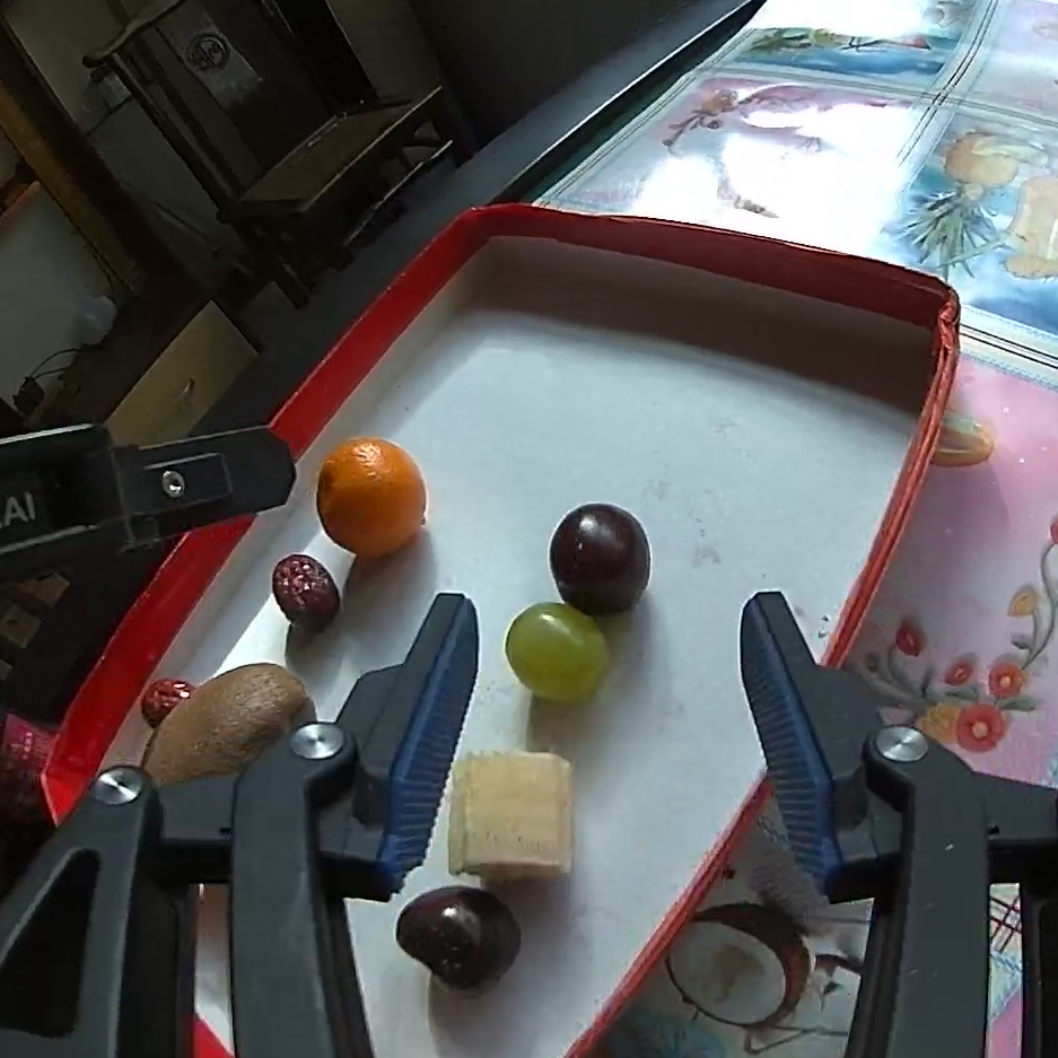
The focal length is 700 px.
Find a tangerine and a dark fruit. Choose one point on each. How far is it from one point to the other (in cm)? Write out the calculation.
Tangerine: at (372, 486), depth ≈ 19.7 cm
Dark fruit: at (597, 548), depth ≈ 16.8 cm
Offset across the image ≈ 6.8 cm
Depth offset = 19.7 − 16.8 = 2.9 cm
Total distance = √(offset across the image² + depth offset²) = √(6.8² + 2.9²) = 7.4 cm
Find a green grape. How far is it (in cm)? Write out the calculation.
Position in the image: (553, 644)
Edges: (508, 629), (602, 673)
Size in pixels = √((602 − 508)² + (673 − 629)²) = 104 px
Real size ≈ 2.5 cm
Distance = focal length × real size ÷ size in pixels = 700 × 2.5 ÷ 104 = 16.8 cm
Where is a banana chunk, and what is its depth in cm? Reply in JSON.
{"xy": [509, 802], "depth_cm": 13.3}
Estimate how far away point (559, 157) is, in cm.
34.3
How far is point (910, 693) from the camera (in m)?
0.145
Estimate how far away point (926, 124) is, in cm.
27.1
